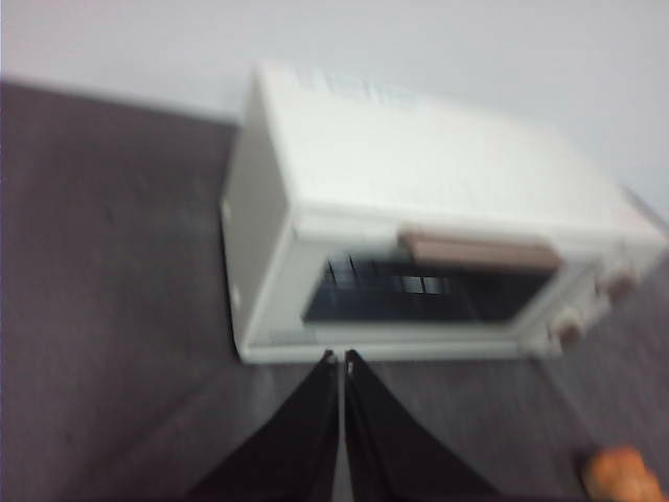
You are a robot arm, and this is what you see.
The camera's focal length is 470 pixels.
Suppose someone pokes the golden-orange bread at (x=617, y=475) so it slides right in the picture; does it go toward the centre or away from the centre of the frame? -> away from the centre
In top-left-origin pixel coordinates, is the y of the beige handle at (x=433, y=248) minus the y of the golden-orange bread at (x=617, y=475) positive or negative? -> negative
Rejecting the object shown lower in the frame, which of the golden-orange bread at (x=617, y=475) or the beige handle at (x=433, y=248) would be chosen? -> the beige handle
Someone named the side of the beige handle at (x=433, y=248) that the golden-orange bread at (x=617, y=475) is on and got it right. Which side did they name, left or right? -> right
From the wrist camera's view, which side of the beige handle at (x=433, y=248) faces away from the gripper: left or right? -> right
